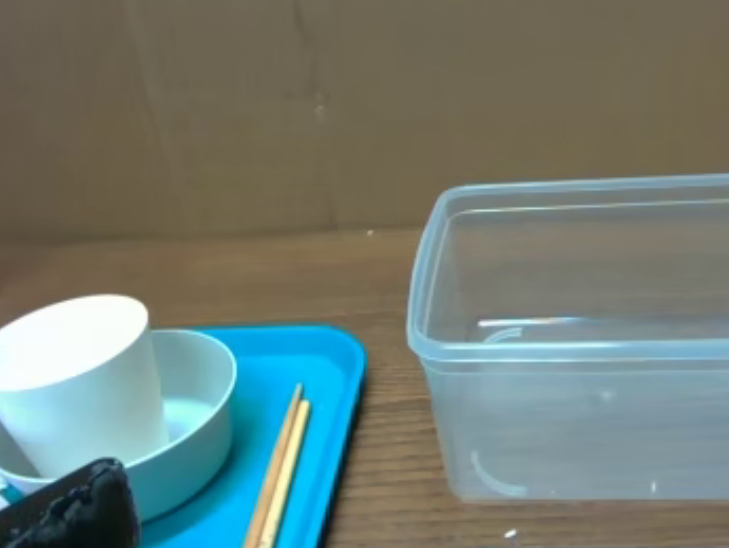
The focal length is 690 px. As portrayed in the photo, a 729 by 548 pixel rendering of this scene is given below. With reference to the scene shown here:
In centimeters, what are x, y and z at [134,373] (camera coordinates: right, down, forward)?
(-10.8, 4.7, 34.7)

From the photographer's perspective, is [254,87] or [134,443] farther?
[254,87]

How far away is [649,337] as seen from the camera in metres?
0.435

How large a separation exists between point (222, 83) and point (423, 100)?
176 mm

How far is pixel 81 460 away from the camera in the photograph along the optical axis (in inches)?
13.59

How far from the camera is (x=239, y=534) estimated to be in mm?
345

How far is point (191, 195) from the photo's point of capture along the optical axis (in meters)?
0.676

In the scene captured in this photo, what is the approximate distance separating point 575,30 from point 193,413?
0.405 metres

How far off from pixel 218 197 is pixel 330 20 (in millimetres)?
203

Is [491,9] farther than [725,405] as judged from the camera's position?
Yes

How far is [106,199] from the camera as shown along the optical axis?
27.36 inches

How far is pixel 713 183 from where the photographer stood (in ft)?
1.303

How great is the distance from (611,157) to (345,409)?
344 mm

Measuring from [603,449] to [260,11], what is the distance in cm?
44.6

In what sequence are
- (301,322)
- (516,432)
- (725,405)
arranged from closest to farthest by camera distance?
(725,405), (516,432), (301,322)

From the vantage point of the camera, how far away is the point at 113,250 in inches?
27.18

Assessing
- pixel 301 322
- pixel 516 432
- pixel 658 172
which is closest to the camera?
pixel 516 432

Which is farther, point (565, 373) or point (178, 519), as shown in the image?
point (178, 519)

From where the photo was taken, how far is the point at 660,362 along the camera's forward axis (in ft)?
0.870

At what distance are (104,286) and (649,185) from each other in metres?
0.455

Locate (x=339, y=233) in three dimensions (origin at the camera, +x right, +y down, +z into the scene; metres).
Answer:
(-0.022, -0.038, 0.655)

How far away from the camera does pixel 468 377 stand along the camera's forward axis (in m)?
0.289

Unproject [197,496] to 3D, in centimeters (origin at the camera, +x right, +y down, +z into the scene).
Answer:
(-8.4, 11.4, 37.3)
